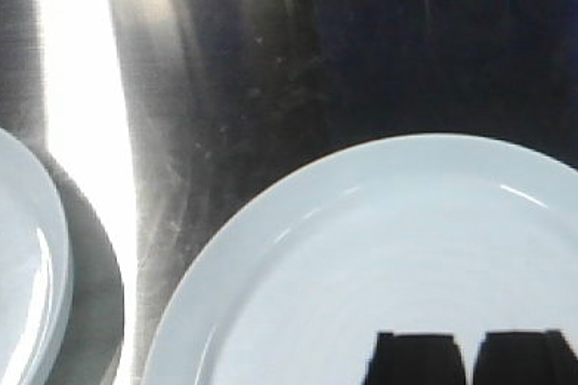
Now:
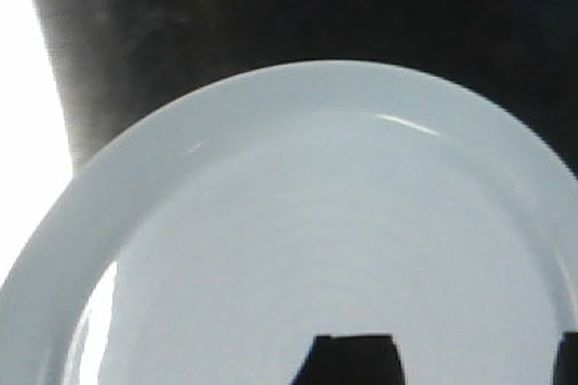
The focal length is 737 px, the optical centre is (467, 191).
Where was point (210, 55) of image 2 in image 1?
[342, 127]
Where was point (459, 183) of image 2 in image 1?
[552, 243]
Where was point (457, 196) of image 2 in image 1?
[550, 254]
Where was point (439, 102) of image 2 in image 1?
[538, 172]
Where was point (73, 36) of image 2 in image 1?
[230, 106]
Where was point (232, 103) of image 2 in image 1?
[364, 165]
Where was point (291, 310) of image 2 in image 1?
hidden
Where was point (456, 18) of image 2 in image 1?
[550, 107]
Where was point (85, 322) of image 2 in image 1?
[228, 340]
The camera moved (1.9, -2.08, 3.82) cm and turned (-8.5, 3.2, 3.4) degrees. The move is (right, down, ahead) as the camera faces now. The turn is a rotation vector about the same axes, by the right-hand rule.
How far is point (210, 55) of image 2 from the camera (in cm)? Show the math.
Same point in image 1: (342, 127)
Lens distortion: small
Corrected for the turn = (342, 127) rotated by (8.5, -3.2, -3.4) degrees = (289, 22)
Parallax in x = 289 - 210 = 79 px
Pixels from centre = 289 - 467 = -178 px
Depth = (focal length × move right - pixels from centre × move ahead) / parallax = (737 × 1.9 - (-178) × 3.82) / 79 = (1400.3 - (-679.96)) / 79 = 2080.26 / 79 = 26.3 cm
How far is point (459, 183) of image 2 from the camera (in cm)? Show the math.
Same point in image 1: (552, 243)
Lens distortion: small
Corrected for the turn = (552, 243) rotated by (8.5, -3.2, -3.4) degrees = (510, 130)
Parallax in y = 130 - 183 = -53 px
Pixels from centre = 130 - 191 = -61 px
Depth = (focal length × move down - pixels from centre × move ahead) / parallax = (737 × (-2.08) - (-61) × 3.82) / (-53) = (-1532.96 - (-233.02)) / (-53) = -1299.94 / (-53) = 24.5 cm
